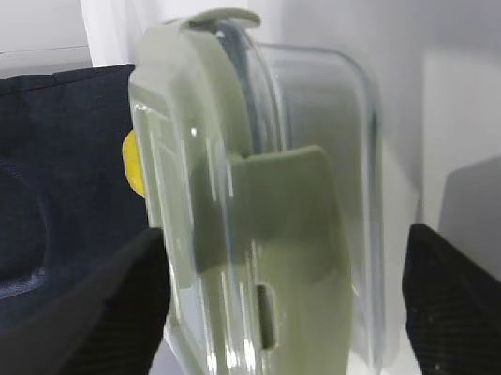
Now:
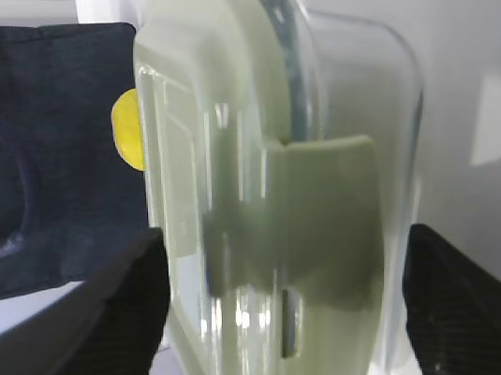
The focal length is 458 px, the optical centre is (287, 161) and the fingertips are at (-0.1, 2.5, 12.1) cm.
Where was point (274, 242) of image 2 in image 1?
[244, 244]
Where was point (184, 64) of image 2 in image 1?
[163, 98]
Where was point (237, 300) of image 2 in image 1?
[220, 300]
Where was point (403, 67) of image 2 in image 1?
[355, 87]
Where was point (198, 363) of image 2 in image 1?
[198, 365]
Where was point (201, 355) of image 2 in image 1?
[200, 358]
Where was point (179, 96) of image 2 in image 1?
[165, 124]
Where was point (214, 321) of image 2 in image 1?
[205, 322]
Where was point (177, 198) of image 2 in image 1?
[173, 220]
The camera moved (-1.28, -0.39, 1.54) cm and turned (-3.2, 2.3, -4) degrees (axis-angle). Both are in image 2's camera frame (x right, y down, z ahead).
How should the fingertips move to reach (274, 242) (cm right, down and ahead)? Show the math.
Match in image 1: (244, 244)
Lens distortion: small
Corrected for the turn = (244, 244) rotated by (3.2, -2.3, 4) degrees = (221, 214)
Disparity in x = 221 − 274 = -53 px
Pixels from centre = 221 − 287 = -66 px
Depth = (focal length × move right − pixels from centre × move ahead) / disparity = (458 × (-1.28) − (-66) × 1.54) / (-53) = (-586.24 − (-101.64)) / (-53) = -484.6 / (-53) = 9.1 cm
Right of the camera = (x − centre x) × depth / focal length = (274 − 287) × 9.1 / 458 = -0.3 cm
Down from the camera = (y − centre y) × depth / focal length = (242 − 161) × 9.1 / 458 = 1.6 cm
From the fingertips = (right, down, depth) − fingertips = (-0.3, 1.6, 9.1) − (-0.1, 2.5, 12.1) = (-0.2, -0.9, -3.0) cm
Would closing now pinch that exact spot? no
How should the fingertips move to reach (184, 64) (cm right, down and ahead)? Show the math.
Match in image 1: (163, 98)
Lens distortion: small
Corrected for the turn = (163, 98) rotated by (3.2, -2.3, 4) degrees = (147, 61)
Disparity in x = 147 − 184 = -37 px
Pixels from centre = 147 − 287 = -140 px
Depth = (focal length × move right − pixels from centre × move ahead) / disparity = (458 × (-1.28) − (-140) × 1.54) / (-37) = (-586.24 − (-215.6)) / (-37) = -370.64 / (-37) = 10.0 cm
Right of the camera = (x − centre x) × depth / focal length = (184 − 287) × 10.0 / 458 = -2.2 cm
Down from the camera = (y − centre y) × depth / focal length = (64 − 161) × 10.0 / 458 = -2.1 cm
From the fingertips = (right, down, depth) − fingertips = (-2.2, -2.1, 10.0) − (-0.1, 2.5, 12.1) = (-2.1, -4.6, -2.1) cm
Would closing now pinch that exact spot? no
